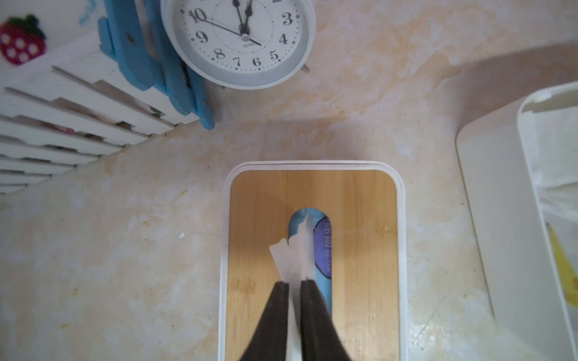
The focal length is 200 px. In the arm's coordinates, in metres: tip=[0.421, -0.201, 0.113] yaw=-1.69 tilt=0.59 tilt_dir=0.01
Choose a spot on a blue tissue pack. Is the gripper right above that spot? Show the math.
Blue tissue pack: at (323, 247)
Spot straight below the gripper: (293, 285)
Offset right in the image ≈ 0.018 m
Offset up in the image ≈ 0.012 m
Image right, in the arm's axes = (cos(yaw), sin(yaw)) = (cos(-1.69), sin(-1.69)) = (-0.119, -0.993)
Image up, in the arm's axes = (-sin(yaw), cos(yaw)) = (0.993, -0.119)
Move = offset right × image right + offset up × image up = 0.018 × (-0.119, -0.993) + 0.012 × (0.993, -0.119) = (0.010, -0.019) m
Target = tip + move = (0.421, -0.201) + (0.010, -0.019) = (0.431, -0.220) m
Distance to move = √(0.010² + (-0.019)²) = 0.021 m
Lined up (within 0.02 m)? 0.021 ≥ 0.02, so no
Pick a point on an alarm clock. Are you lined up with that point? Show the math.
Alarm clock: at (240, 37)
Spot straight below the gripper: (293, 285)
Offset right in the image ≈ -0.042 m
Offset up in the image ≈ 0.155 m
Image right, in the arm's axes = (cos(yaw), sin(yaw)) = (cos(-1.69), sin(-1.69)) = (-0.119, -0.993)
Image up, in the arm's axes = (-sin(yaw), cos(yaw)) = (0.993, -0.119)
Move = offset right × image right + offset up × image up = -0.042 × (-0.119, -0.993) + 0.155 × (0.993, -0.119) = (0.159, 0.023) m
Target = tip + move = (0.421, -0.201) + (0.159, 0.023) = (0.580, -0.178) m
Distance to move = √(0.159² + 0.023²) = 0.161 m
Lined up (within 0.02 m)? 0.161 ≥ 0.02, so no
